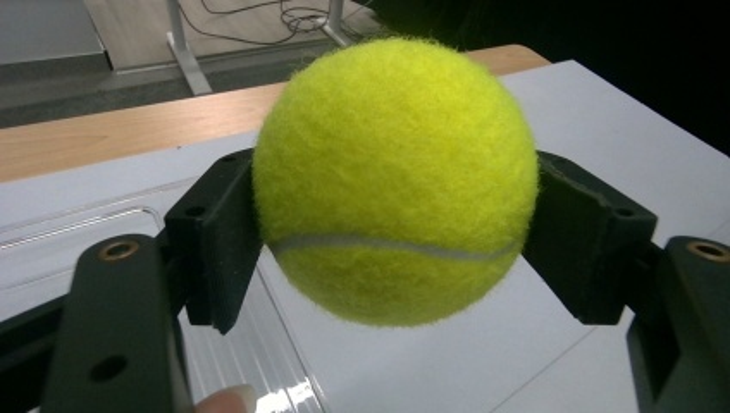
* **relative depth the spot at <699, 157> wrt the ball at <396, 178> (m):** 0.392
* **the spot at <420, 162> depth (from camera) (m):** 0.073
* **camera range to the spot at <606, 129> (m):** 0.472
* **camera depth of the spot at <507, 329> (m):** 0.257
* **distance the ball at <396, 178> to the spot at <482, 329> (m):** 0.215
